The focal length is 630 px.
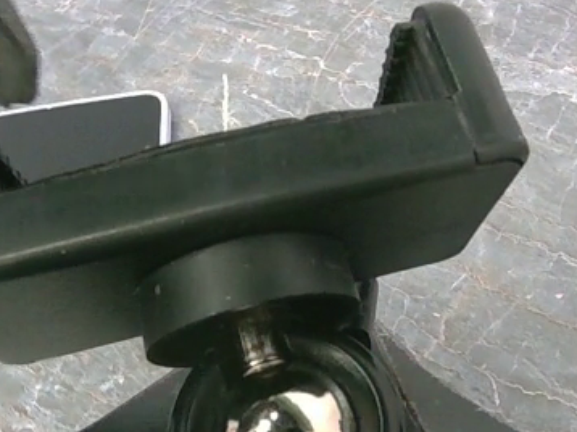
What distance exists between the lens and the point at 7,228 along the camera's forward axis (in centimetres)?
6.5

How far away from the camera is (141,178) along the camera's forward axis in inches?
2.65

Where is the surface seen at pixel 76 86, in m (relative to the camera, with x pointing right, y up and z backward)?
(-0.128, 0.078, -0.389)

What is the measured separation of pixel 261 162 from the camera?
6.8cm

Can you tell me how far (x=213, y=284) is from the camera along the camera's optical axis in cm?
6.8

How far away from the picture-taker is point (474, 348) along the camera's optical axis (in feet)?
0.839

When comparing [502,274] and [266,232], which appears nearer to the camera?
[266,232]

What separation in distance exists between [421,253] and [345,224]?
2.0 centimetres

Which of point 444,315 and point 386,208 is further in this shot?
point 444,315

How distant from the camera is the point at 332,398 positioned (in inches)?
2.81

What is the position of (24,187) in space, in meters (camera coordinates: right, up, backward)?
(-0.027, 0.003, -0.067)

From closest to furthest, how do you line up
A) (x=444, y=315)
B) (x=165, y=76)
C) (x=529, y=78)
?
(x=444, y=315) → (x=529, y=78) → (x=165, y=76)

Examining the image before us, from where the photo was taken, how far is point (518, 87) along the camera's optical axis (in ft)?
1.126

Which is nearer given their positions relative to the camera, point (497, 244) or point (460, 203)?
point (460, 203)

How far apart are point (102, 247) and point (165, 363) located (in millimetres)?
20

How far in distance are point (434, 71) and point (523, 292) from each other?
21.4 cm

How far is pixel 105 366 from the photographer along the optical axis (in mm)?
272

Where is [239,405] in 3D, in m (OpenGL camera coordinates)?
(-0.006, -0.022, -0.073)

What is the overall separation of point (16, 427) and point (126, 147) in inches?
5.77

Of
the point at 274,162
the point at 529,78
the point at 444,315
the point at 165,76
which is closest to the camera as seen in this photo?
the point at 274,162

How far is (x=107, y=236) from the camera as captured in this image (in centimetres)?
6.5

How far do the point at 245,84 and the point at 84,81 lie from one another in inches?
3.97
